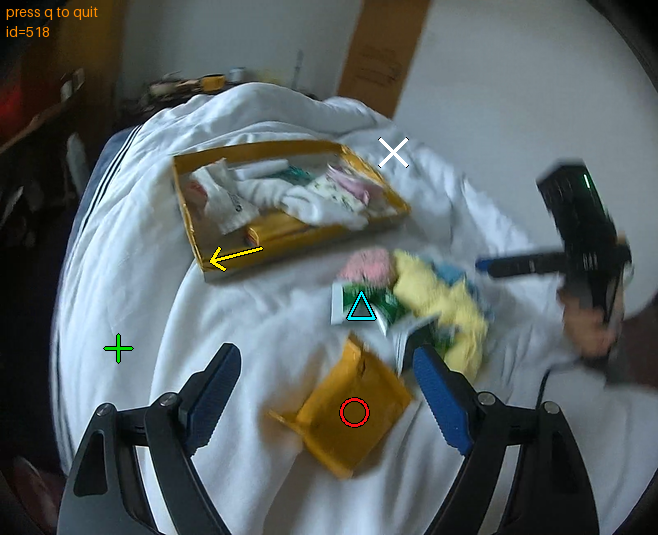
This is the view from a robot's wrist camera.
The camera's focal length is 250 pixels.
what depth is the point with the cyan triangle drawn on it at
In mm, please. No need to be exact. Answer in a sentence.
In camera coordinates, the point with the cyan triangle drawn on it has a depth of 192 millimeters.
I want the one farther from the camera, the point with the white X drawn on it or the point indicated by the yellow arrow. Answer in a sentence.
For the point with the white X drawn on it versus the point indicated by the yellow arrow, the deeper object is the point with the white X drawn on it.
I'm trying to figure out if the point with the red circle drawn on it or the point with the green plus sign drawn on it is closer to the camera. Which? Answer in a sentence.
Depth-wise, of the point with the red circle drawn on it and the point with the green plus sign drawn on it, the nearer is the point with the red circle drawn on it.
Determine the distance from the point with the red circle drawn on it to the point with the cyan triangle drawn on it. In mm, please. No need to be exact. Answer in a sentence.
Between the point with the red circle drawn on it and the point with the cyan triangle drawn on it, the distance is 86 millimeters.
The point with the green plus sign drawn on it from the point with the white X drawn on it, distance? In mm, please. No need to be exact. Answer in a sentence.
The distance separating the point with the green plus sign drawn on it and the point with the white X drawn on it is roughly 974 millimeters.
